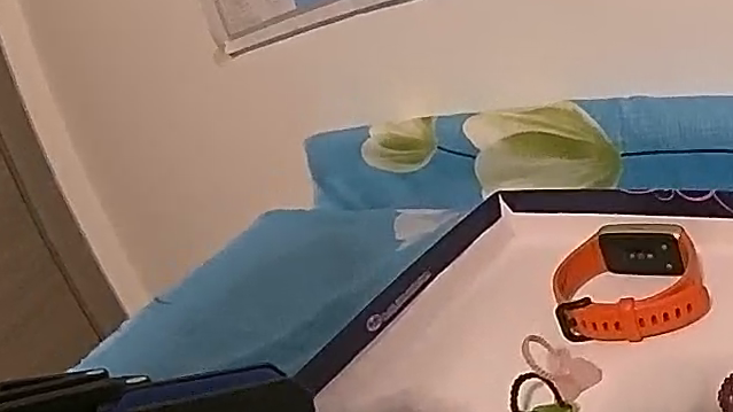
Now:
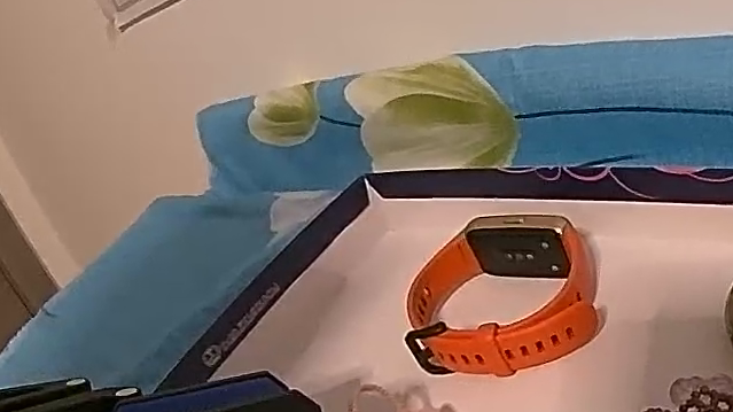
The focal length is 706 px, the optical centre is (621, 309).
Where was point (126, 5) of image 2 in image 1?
[240, 33]
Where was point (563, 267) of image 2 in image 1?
[677, 265]
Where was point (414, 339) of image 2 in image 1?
[563, 310]
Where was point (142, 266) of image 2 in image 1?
[266, 264]
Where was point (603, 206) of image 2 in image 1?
[706, 221]
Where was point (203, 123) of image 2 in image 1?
[312, 148]
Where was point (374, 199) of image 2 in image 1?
[505, 212]
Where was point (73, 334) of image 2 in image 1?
[199, 318]
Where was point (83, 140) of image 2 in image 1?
[172, 158]
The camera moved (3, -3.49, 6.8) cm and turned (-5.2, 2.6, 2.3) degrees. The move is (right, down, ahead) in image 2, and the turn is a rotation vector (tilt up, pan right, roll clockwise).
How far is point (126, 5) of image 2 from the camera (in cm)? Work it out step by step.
Match in image 1: (240, 33)
Lens distortion: too large to triangulate
Depth by eye ≈ 46.5 cm
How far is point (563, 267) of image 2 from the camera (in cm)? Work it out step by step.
Match in image 1: (677, 265)
Lens distortion: small
Without the rotation = (677, 265) rotated by (5.2, -2.6, -2.3) degrees = (642, 199)
Shift in x = 642 - 563 = 79 px
Pixels from centre = 642 - 621 = 21 px
Depth = (focal length · move right - pixels from centre · move ahead) / shift = (706 · 3 - 21 · 6.8) / 79 = (2118 - 142.8) / 79 = 1975.2 / 79 = 25.0 cm
